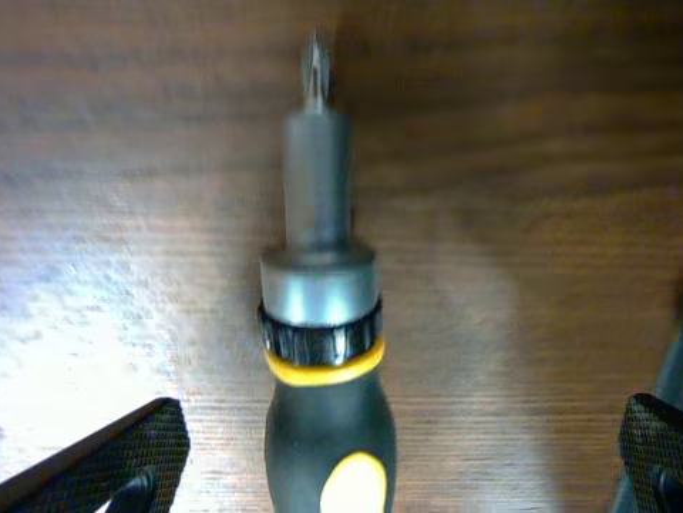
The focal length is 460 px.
Query: Check: the screwdriver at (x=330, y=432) lies to the left of the end effector? True or false?
Result: true
